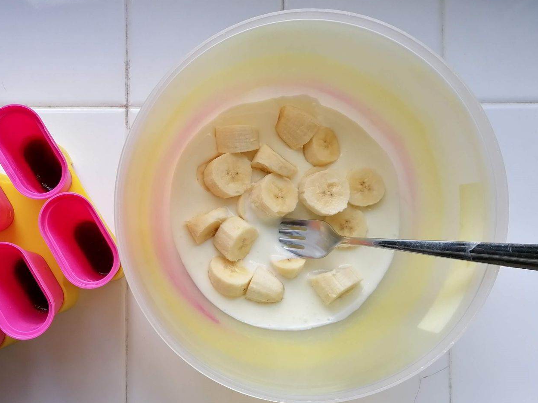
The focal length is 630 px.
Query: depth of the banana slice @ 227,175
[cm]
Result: Roughly 42.9 cm
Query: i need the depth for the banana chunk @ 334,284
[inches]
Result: Roughly 16.5 in
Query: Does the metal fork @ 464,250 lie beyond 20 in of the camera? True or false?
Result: False
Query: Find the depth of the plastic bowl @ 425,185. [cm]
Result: Roughly 42.5 cm
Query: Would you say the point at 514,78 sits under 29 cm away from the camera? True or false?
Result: False
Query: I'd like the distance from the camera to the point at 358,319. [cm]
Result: Roughly 42.4 cm
